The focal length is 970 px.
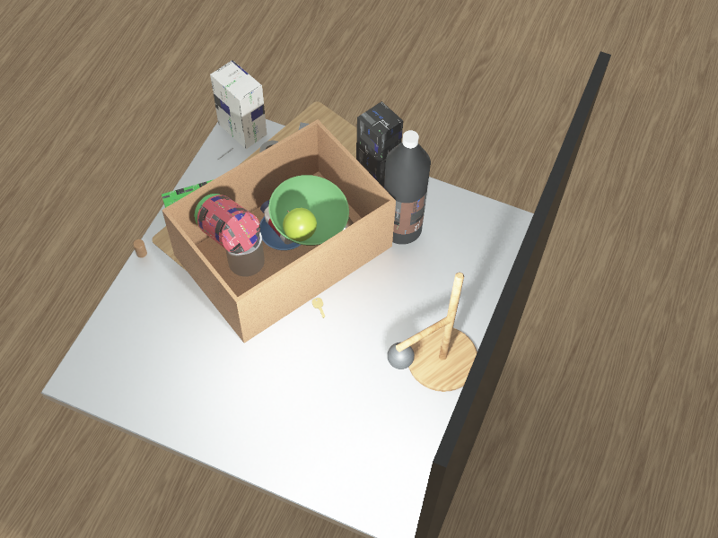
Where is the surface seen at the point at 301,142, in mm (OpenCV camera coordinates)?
(-121, -266, 2034)

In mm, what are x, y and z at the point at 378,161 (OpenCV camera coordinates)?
(40, -225, 2036)

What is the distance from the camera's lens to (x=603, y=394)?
2.68 m

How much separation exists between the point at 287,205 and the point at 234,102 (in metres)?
0.27

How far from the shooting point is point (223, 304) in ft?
6.24

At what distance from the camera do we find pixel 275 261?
2.04 metres

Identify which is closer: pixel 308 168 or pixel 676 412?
pixel 308 168

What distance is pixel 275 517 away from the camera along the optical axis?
8.165 feet

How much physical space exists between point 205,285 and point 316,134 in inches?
15.68

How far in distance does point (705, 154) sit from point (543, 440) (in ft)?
3.78

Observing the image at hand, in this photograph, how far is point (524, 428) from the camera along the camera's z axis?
2.63 metres

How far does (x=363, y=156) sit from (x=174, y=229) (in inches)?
17.26

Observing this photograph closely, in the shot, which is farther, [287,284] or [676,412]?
[676,412]

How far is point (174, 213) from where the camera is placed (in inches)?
75.83

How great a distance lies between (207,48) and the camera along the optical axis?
10.869 ft

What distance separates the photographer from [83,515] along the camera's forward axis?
2.48m

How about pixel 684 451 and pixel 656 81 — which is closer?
pixel 684 451

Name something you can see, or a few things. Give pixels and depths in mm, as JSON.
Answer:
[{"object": "bottle", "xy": [407, 186], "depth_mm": 1896}, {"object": "jar", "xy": [227, 222], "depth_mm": 1852}]
